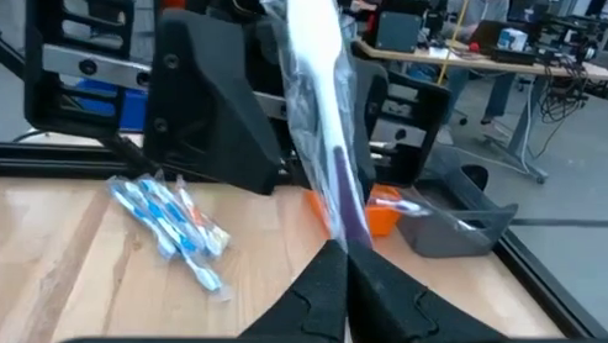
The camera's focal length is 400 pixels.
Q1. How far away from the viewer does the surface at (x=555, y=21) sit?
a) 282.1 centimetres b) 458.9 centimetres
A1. a

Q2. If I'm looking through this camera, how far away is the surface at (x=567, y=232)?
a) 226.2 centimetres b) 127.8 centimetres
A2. a

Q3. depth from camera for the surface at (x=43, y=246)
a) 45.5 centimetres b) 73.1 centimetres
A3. a

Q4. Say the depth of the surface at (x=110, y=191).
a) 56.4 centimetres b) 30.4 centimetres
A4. a

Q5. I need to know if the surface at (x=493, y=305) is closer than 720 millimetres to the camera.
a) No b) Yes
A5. b

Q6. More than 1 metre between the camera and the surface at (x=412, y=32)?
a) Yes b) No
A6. a

